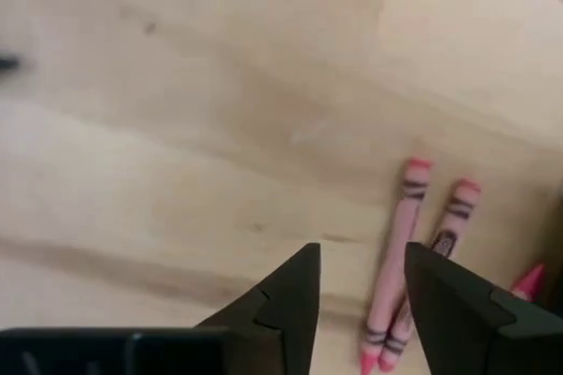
- Using only one horizontal arrow key, which one, right or left, walks a crosshair from the pink crayon at [530, 280] onto the pink-tipped crayon at [389, 294]?
A) right
B) left
- B) left
- Drag the pink-tipped crayon at [389, 294] horizontally toward the nearest side edge of the frame. Which of its sides is at the front, right or left?
A) right
B) left
- A) right
